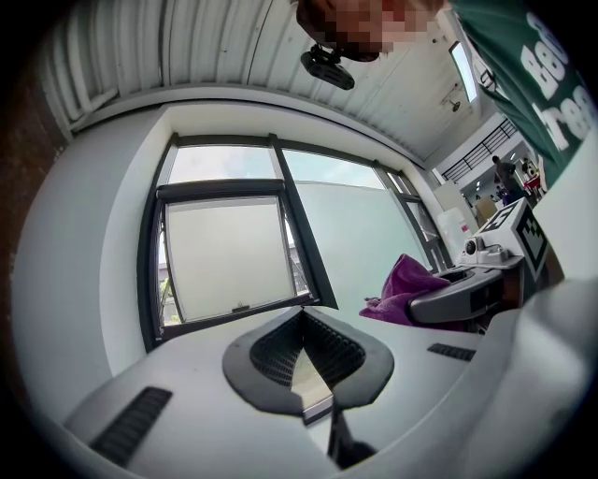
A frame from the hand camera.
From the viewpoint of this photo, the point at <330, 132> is 1.28 m away.
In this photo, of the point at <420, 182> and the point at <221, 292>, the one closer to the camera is the point at <221, 292>.
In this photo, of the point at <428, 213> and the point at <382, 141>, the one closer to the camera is the point at <382, 141>.
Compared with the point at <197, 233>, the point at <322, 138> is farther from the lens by 0.61 m.
